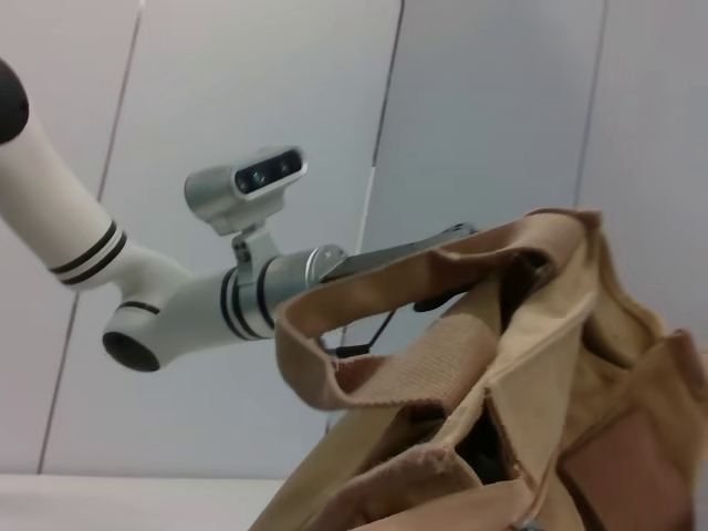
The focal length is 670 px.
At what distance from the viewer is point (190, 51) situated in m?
0.910

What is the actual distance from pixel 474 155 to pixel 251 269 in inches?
22.98

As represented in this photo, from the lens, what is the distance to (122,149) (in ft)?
2.839

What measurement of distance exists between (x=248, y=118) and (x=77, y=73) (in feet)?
0.747

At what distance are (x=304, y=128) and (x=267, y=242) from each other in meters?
0.609

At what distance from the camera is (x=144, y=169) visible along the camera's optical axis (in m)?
0.882

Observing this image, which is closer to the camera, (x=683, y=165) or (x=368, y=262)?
(x=368, y=262)

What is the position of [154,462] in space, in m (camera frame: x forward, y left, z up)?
(0.901, 0.277, -0.261)

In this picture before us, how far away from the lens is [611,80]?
79.6 cm

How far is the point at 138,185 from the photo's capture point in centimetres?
87.9

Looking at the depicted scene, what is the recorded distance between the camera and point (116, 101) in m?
0.859

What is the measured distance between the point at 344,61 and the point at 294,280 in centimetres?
71.7

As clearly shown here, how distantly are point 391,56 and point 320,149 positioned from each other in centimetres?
21.2

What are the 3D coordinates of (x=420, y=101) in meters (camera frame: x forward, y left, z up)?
(1.056, -0.093, 0.261)

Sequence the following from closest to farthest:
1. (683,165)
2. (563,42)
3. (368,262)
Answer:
(368,262) → (683,165) → (563,42)

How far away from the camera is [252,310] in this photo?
1.407 ft

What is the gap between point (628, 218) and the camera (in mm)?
742

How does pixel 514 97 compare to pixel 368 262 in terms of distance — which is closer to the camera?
pixel 368 262

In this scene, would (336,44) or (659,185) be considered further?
(336,44)

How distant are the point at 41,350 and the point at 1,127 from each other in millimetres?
461

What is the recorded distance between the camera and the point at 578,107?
823mm

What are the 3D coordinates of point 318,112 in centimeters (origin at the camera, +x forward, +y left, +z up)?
(102.3, 6.6, 23.7)

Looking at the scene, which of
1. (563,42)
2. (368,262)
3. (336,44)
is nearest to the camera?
(368,262)
